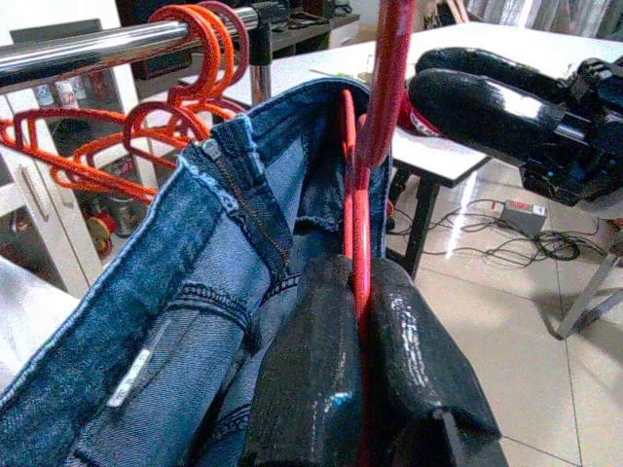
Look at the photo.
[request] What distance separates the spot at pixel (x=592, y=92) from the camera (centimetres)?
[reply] 15.6
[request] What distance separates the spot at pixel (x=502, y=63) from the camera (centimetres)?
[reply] 18.4
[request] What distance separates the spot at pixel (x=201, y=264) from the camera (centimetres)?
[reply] 16.3
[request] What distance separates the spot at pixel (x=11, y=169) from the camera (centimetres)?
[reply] 80.9
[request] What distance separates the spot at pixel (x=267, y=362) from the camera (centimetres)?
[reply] 6.7
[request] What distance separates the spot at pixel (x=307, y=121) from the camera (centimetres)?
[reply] 20.4
